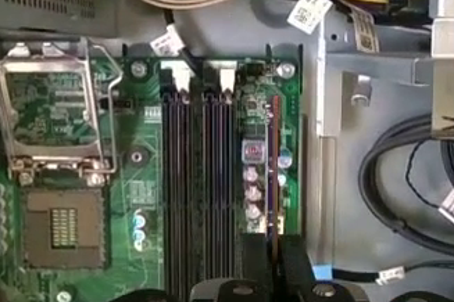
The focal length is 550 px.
Question: To get the empty CPU socket more centred, should the arm rotate the camera a bit left?
Answer: yes

Question: Suppose a robot must pull the empty CPU socket, not push it, so it ends up further off-centre in the image. Which side of the empty CPU socket should the gripper hold, right or left?
Answer: left

